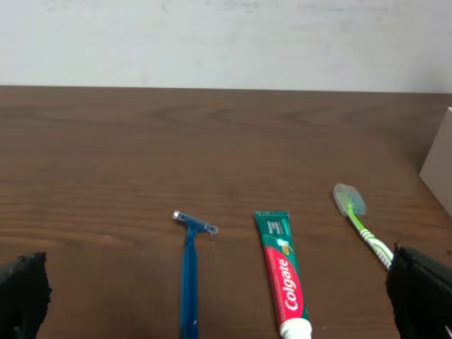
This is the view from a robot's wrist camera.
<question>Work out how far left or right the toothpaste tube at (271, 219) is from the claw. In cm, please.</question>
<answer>Right: 5.8cm</answer>
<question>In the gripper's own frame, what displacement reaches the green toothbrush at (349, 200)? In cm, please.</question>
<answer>Right: 14.3cm, down: 14.4cm, forward: 23.2cm</answer>
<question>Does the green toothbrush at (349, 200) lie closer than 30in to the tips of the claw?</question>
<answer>Yep</answer>
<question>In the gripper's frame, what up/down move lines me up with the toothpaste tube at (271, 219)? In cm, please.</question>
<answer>Down: 14.5cm</answer>
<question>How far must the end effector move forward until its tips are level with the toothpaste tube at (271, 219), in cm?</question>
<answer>20.3cm</answer>
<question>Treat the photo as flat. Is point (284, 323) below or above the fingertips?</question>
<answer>Below</answer>
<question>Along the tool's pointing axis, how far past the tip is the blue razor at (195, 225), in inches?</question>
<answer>7.8in</answer>
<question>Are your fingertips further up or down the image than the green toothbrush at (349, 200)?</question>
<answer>Down</answer>
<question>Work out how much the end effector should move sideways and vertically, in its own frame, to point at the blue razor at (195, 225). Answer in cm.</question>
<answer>Left: 1.4cm, down: 14.8cm</answer>
